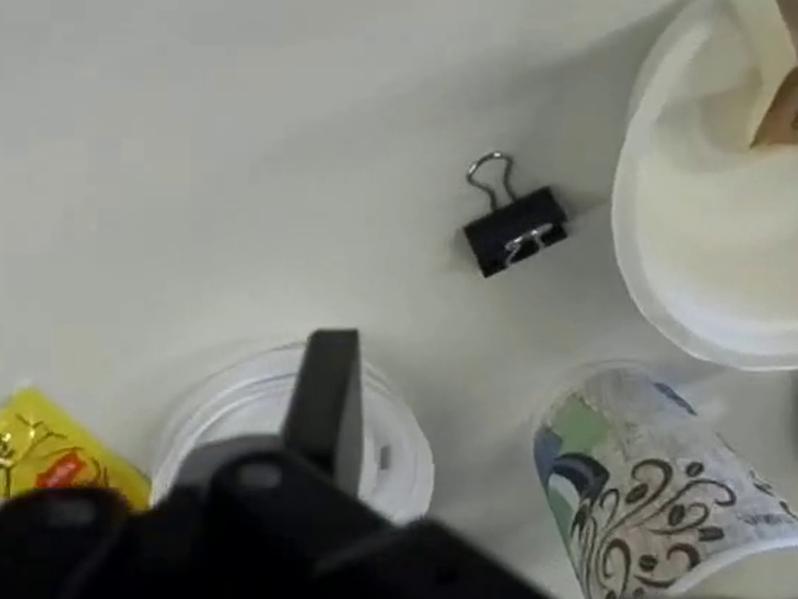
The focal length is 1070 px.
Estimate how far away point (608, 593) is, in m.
0.32
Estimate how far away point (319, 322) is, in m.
0.36
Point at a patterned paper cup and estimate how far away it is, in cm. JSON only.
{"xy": [675, 527], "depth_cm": 31.5}
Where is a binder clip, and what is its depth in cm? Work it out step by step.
Location: (521, 228)
Edge pixels: (463, 228), (544, 187)
Apparent span = √((544 - 463)² + (228 - 187)²) = 91 px
Real span ≈ 3.0 cm
Depth = focal length × real span / apparent span = 1070 × 3.0 / 91 = 35.3 cm
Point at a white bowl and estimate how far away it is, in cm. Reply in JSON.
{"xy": [785, 243], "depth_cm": 37.7}
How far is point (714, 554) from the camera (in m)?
0.30
